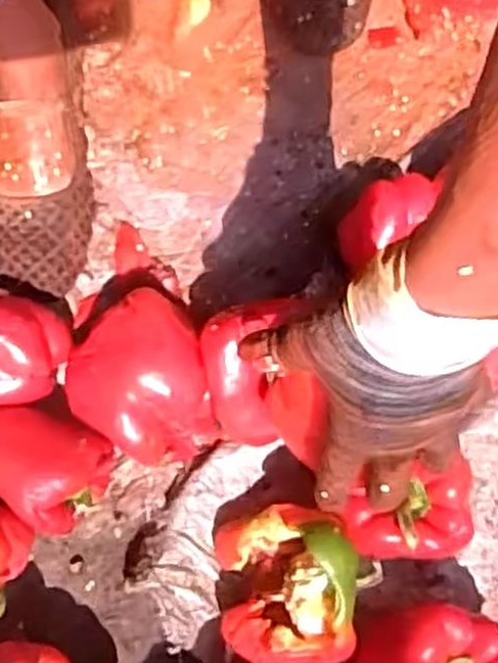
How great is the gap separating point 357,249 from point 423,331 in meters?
0.241

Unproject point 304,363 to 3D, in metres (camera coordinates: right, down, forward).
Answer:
(0.027, 0.016, 0.394)

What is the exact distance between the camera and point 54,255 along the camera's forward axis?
57.1 centimetres

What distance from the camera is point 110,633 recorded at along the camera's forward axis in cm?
53.0

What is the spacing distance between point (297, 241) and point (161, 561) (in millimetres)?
255

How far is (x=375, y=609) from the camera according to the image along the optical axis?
52.9 centimetres

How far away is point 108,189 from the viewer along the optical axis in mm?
619

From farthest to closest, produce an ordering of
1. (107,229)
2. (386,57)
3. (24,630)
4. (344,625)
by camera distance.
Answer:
(386,57) → (107,229) → (24,630) → (344,625)

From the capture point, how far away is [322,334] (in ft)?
1.234

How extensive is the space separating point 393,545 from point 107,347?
0.718 feet

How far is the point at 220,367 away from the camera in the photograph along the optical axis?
51.7 centimetres

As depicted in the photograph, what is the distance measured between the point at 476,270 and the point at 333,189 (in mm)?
325

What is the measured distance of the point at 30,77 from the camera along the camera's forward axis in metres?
0.548

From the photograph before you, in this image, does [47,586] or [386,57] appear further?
[386,57]

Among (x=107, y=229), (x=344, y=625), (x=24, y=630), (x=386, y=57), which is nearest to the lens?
(x=344, y=625)

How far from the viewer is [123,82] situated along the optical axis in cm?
64.6

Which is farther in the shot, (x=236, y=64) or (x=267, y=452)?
(x=236, y=64)

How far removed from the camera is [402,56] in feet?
2.214

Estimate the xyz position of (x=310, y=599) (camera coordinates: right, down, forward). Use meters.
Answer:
(0.036, 0.162, 0.486)

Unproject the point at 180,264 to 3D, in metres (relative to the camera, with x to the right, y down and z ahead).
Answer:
(-0.052, -0.051, 0.604)

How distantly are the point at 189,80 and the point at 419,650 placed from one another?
0.456 metres

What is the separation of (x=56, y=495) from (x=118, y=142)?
0.950 ft

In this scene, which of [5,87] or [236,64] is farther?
[236,64]
